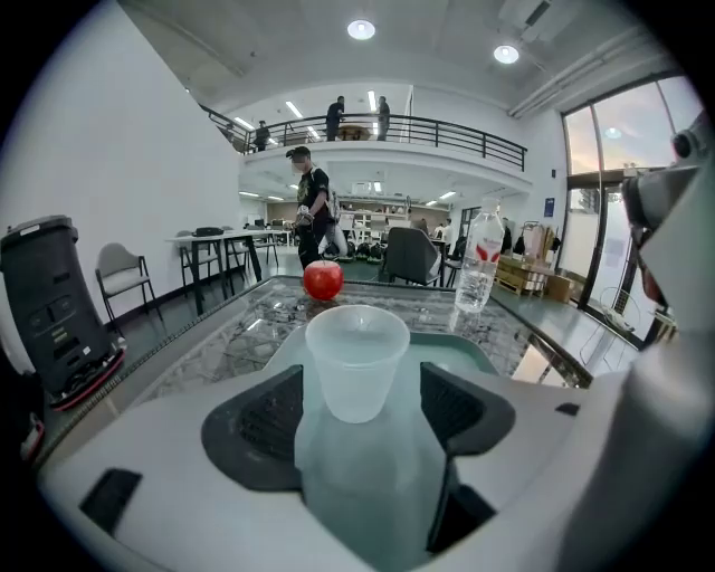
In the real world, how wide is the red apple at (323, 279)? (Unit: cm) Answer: roughly 7.4 cm
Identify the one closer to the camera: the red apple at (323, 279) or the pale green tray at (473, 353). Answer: The pale green tray is nearer.
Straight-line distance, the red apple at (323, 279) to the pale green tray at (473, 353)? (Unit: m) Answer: Around 0.264 m.
